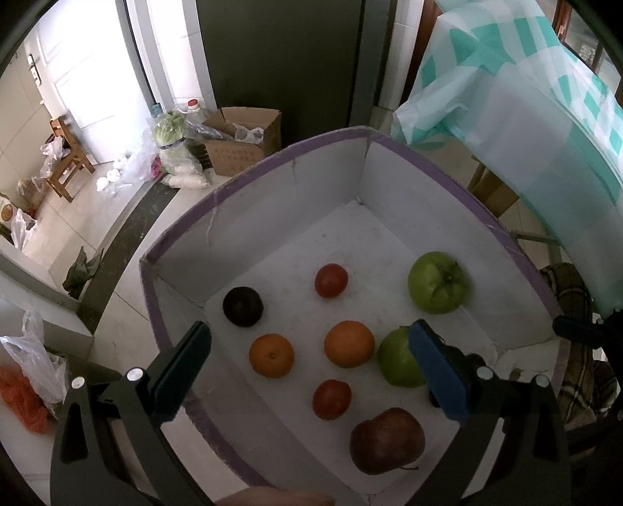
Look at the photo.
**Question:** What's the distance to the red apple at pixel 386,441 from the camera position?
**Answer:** 5.7 inches

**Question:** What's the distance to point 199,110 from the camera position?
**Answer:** 28.7 inches

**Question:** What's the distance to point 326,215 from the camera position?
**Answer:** 11.7 inches

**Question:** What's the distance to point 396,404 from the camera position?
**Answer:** 7.9 inches

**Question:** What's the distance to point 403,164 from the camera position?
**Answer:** 8.8 inches

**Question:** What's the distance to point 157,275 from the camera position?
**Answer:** 6.4 inches

